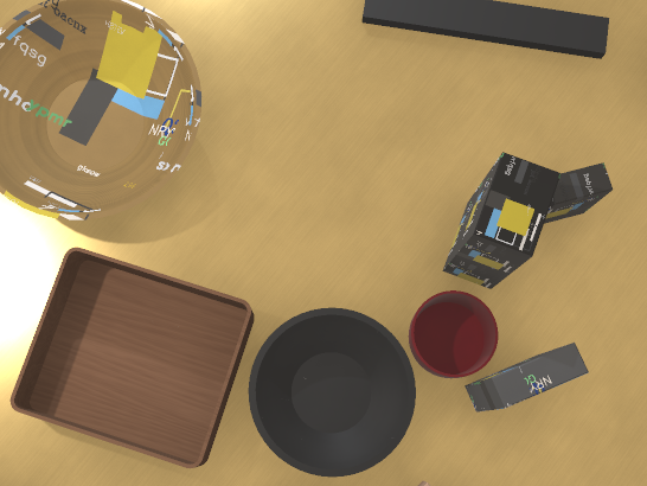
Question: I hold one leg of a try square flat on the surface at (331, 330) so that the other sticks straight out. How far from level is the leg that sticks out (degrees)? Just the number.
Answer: 46

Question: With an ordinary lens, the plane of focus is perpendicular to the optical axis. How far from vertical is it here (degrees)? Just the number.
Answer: 78

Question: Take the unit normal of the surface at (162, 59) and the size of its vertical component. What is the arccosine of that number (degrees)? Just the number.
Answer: 42

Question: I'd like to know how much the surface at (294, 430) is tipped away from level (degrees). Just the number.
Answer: 43

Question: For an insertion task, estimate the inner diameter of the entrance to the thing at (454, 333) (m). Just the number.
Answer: 0.05

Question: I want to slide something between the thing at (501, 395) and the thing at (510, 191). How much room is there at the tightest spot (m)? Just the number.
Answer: 0.05

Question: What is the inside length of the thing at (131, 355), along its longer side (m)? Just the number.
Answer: 0.12

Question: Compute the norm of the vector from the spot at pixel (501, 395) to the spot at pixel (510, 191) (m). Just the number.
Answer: 0.11

